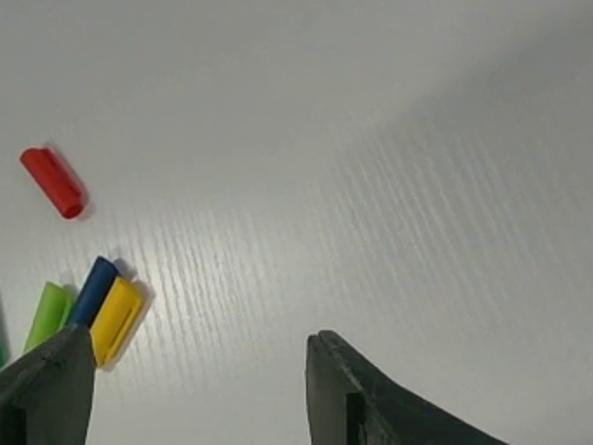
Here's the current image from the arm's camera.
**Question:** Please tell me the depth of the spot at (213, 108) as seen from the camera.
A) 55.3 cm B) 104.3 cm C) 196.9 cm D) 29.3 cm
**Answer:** D)

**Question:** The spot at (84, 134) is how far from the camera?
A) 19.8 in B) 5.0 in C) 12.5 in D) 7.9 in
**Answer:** C)

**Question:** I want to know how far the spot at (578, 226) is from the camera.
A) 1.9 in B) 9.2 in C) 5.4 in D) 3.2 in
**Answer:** B)

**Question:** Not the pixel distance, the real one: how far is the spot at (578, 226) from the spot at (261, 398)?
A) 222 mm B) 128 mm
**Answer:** B)

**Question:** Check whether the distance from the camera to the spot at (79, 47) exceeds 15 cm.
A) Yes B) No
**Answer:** A)

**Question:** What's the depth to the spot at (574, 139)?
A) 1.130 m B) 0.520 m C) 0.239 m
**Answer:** C)

